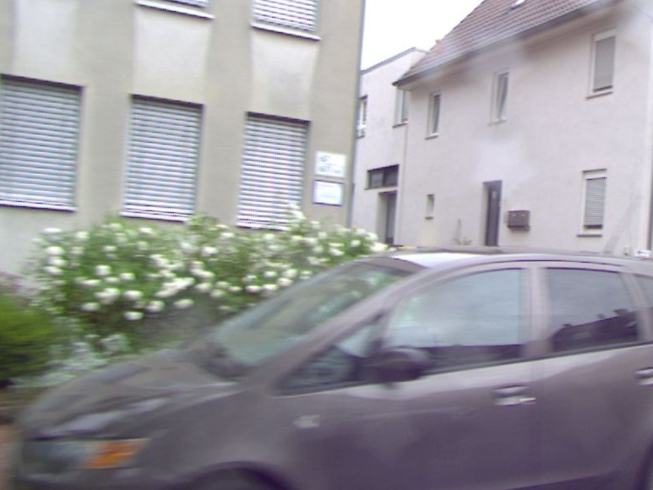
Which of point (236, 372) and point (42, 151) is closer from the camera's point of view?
point (236, 372)

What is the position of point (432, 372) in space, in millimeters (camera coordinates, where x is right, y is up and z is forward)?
(509, -586, 3955)

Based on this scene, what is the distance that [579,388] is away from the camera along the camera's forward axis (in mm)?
4264

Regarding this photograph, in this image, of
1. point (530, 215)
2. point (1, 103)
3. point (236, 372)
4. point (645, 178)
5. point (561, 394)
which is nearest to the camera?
point (236, 372)

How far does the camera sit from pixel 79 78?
11913mm

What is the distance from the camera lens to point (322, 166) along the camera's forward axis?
505 inches

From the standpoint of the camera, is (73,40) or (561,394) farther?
(73,40)

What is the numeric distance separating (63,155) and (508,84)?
34.8 feet

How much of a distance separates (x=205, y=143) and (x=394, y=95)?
1421cm

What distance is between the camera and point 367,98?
90.2 ft

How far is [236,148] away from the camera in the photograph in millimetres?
12574

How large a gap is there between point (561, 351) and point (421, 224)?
1909cm

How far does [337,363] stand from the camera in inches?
155

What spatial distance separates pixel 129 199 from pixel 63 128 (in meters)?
1.17

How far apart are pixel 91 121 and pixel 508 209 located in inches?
379

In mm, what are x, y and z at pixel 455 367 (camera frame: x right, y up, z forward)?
(628, -576, 4010)

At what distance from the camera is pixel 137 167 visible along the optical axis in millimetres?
12293

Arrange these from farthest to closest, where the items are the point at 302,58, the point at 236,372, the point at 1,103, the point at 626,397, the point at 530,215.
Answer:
the point at 530,215 → the point at 302,58 → the point at 1,103 → the point at 626,397 → the point at 236,372

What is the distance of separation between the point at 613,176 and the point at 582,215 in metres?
1.22

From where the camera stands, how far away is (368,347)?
394 centimetres

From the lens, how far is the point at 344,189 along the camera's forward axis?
13.0 m

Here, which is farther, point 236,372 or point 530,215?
point 530,215

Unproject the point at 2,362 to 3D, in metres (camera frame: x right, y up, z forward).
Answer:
(-2.60, -0.95, 7.73)
